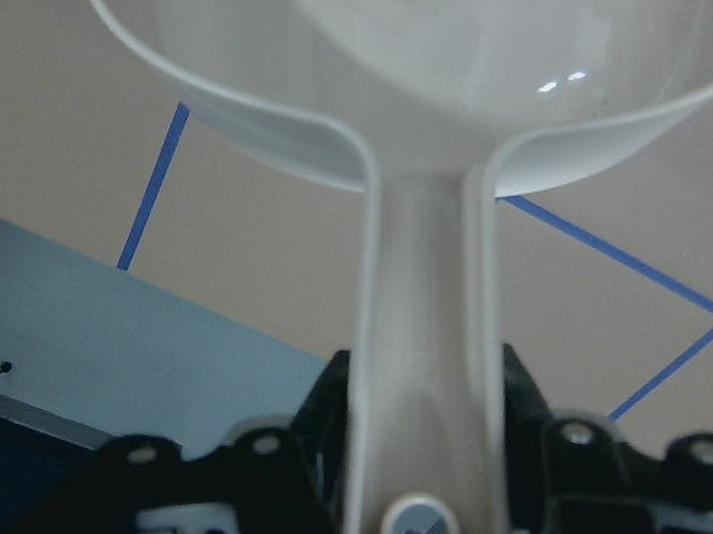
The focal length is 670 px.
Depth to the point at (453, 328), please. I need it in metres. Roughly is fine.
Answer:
0.14 m.
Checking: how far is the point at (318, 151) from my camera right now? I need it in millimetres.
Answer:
167 mm.
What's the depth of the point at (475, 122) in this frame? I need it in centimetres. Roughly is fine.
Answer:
23 cm.
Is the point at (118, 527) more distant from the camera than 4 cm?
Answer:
Yes.
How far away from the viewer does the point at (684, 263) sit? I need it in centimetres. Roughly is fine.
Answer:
51 cm.
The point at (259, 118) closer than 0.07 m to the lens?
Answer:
No.
